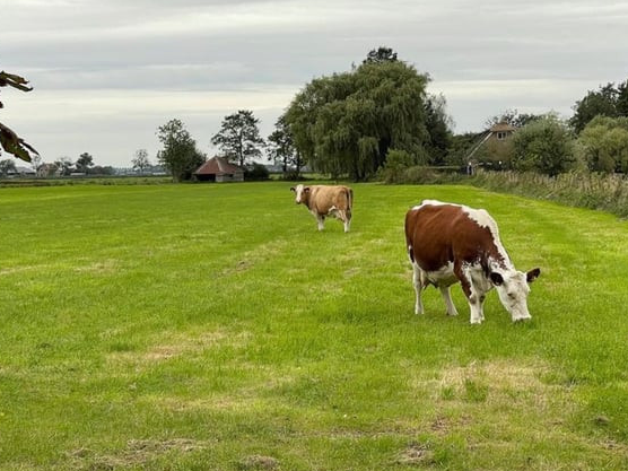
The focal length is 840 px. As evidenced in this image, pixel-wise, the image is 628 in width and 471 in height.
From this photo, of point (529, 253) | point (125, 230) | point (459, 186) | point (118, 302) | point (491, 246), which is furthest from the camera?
point (459, 186)

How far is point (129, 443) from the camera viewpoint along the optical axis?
6976 mm

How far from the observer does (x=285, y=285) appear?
16238mm

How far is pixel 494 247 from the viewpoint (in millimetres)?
11697

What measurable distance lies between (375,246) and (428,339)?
11852 millimetres

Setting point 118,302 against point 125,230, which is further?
point 125,230

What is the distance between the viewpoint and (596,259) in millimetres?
19064

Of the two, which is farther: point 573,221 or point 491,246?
point 573,221

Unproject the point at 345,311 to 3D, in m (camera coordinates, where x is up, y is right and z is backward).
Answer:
(-1.18, 0.48, -13.12)

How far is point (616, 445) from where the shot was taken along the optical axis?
685 cm

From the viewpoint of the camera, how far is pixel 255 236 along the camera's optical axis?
26623 millimetres

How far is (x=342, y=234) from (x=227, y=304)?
12.7m

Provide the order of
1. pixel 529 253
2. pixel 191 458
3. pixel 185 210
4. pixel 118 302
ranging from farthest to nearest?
1. pixel 185 210
2. pixel 529 253
3. pixel 118 302
4. pixel 191 458

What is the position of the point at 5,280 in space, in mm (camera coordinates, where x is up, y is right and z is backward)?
(-950, -6496, -17480)

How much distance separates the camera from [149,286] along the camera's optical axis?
1638 cm

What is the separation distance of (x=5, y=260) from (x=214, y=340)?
12.0m

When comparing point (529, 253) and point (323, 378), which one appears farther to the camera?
point (529, 253)

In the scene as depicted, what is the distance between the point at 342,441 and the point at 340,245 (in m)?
16.3

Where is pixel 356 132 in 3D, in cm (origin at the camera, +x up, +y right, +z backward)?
(974, 400, -7997)

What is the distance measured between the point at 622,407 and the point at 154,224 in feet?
88.5

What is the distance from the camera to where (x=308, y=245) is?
77.2 ft

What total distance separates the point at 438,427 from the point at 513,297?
181 inches

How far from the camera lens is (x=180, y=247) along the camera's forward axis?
2358cm
